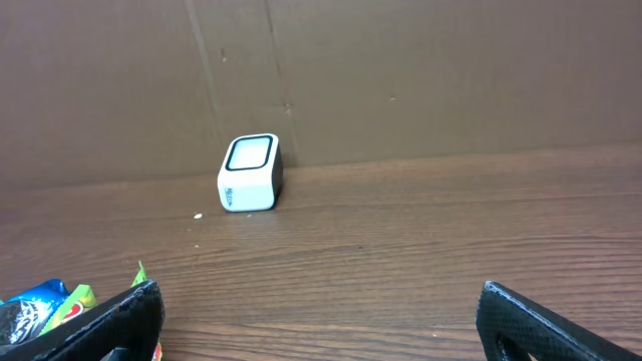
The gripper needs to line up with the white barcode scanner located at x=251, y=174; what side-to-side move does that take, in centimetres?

Something like 11 cm left.

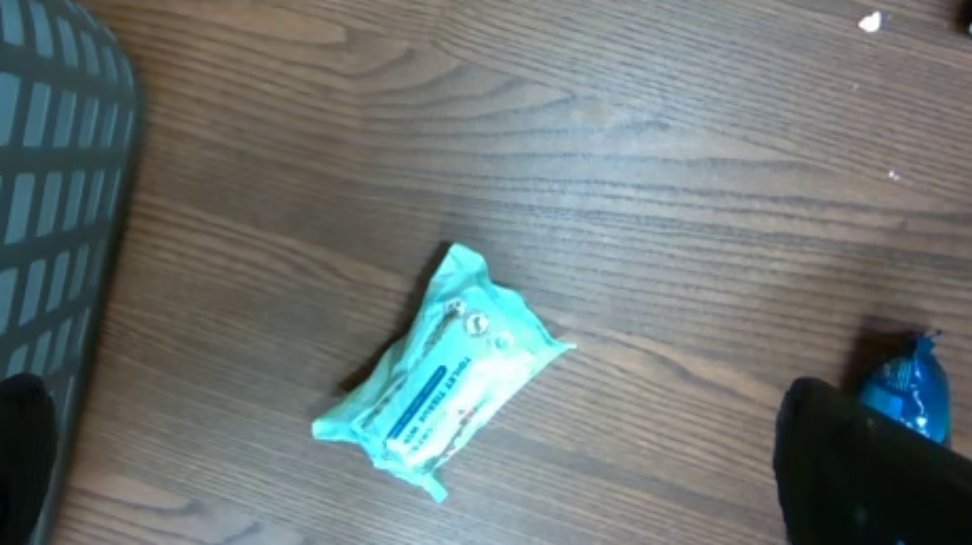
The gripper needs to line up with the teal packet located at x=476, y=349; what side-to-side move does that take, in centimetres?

Something like 4 cm right.

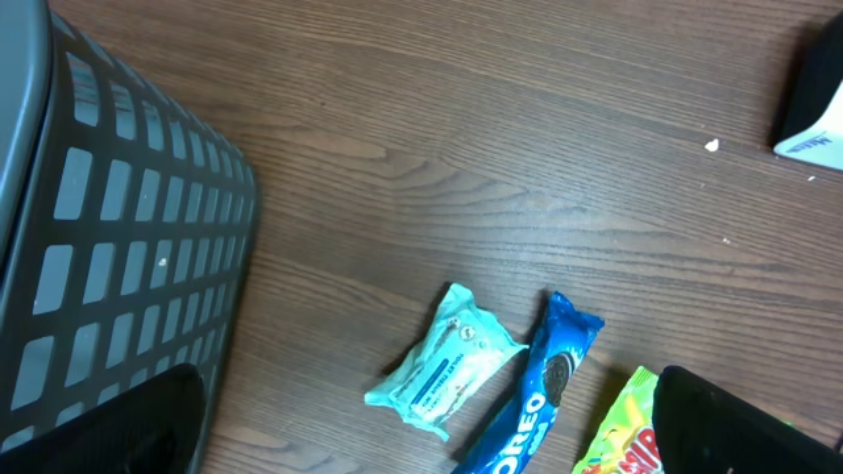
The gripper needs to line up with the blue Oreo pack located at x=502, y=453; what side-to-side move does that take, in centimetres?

Something like 6 cm right.

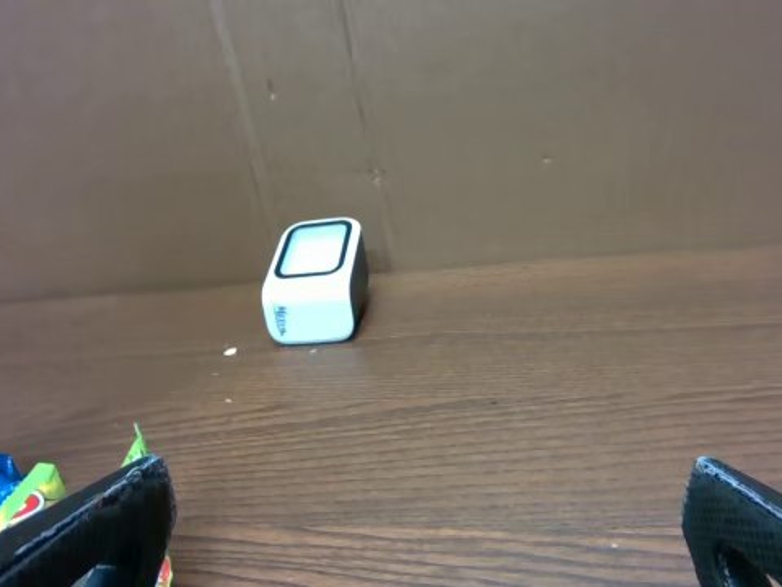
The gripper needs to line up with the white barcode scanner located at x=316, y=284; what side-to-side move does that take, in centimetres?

Something like 11 cm left.

